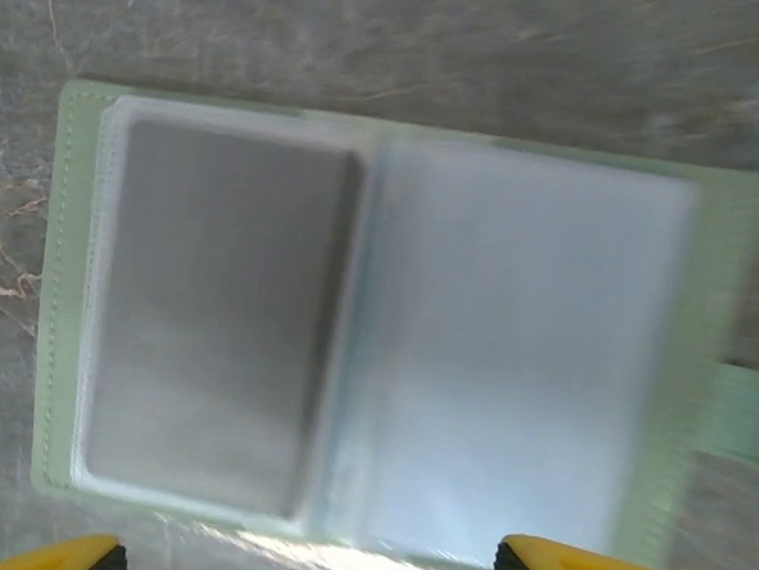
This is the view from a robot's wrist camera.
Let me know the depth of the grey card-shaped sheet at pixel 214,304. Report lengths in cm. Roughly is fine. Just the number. 15
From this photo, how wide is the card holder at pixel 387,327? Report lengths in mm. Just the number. 105
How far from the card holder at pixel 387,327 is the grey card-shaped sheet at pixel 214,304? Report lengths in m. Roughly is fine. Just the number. 0.04
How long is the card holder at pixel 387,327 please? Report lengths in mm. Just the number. 165
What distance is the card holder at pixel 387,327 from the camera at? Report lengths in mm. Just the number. 145
